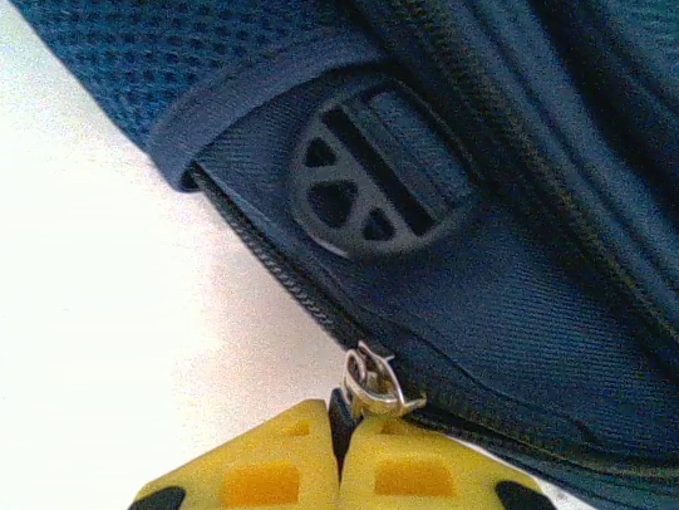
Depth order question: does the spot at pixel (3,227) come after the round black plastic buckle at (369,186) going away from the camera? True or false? true
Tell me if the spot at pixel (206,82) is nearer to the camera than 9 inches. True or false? true
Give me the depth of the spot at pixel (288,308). 14.0 centimeters
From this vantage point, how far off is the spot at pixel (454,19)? 8.8 centimeters
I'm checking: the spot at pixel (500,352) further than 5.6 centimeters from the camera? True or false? true
